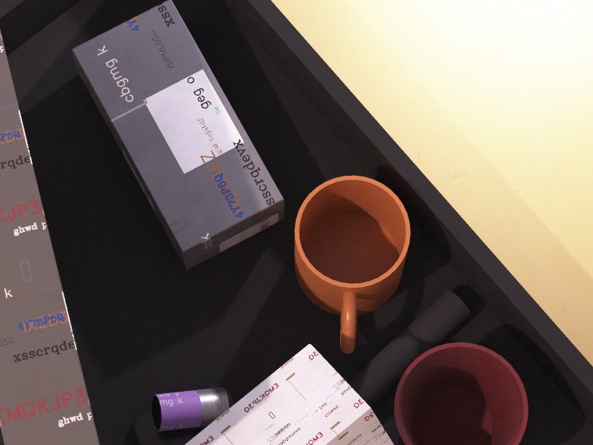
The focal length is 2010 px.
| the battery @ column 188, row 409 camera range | 1.40 metres |
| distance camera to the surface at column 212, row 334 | 1.46 metres |
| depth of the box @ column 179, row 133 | 1.44 metres |
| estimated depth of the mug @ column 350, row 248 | 1.47 metres |
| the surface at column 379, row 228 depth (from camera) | 1.48 metres |
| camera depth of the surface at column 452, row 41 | 1.52 metres |
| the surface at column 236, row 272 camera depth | 1.47 metres |
